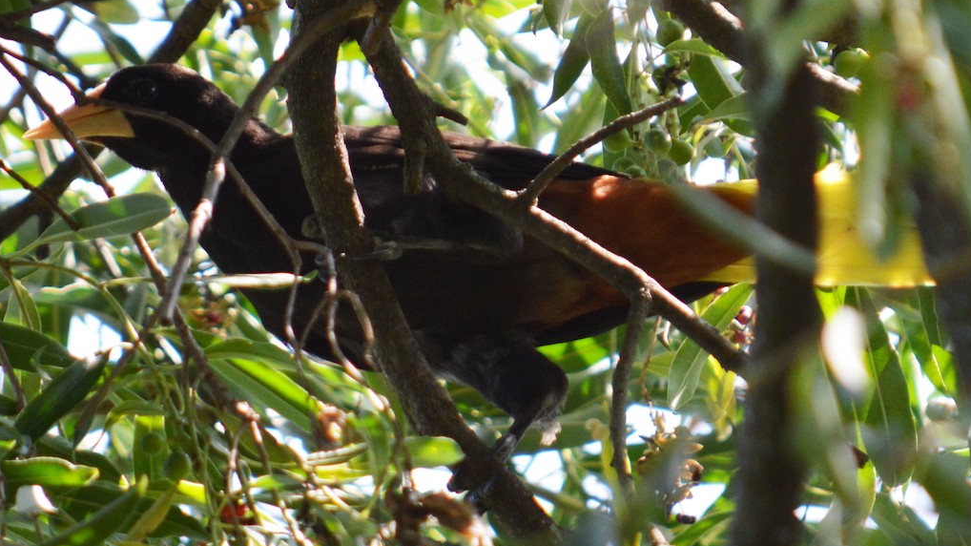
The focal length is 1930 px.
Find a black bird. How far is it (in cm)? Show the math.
Pixel: (446, 243)
Opposite edges: (34, 133), (927, 278)
Span in the image = √((927 − 34)² + (278 − 133)²) = 905 px
Real span ≈ 41.0 cm
Distance from the camera = focal length × real span ÷ span in the image = 1930 × 41.0 ÷ 905 = 87.4 cm
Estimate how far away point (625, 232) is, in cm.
86.9
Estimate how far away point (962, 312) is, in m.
0.459
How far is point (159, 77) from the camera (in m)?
0.920
